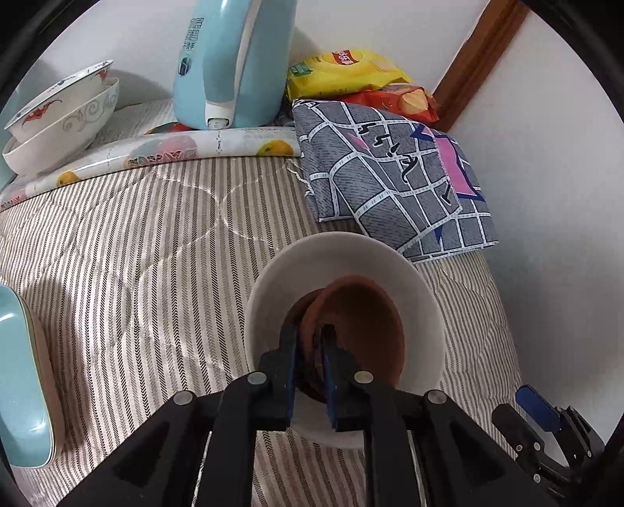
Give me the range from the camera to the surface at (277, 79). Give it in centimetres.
The surface at (277, 79) sits about 21.0 centimetres away.
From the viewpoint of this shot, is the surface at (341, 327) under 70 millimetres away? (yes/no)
no
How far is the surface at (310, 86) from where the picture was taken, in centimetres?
24.5 centimetres, roughly.
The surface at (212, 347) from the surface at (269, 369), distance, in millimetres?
Just about 82 millimetres.
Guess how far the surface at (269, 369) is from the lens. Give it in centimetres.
Roughly 8.5 centimetres from the viewpoint.
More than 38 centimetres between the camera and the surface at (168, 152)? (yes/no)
no
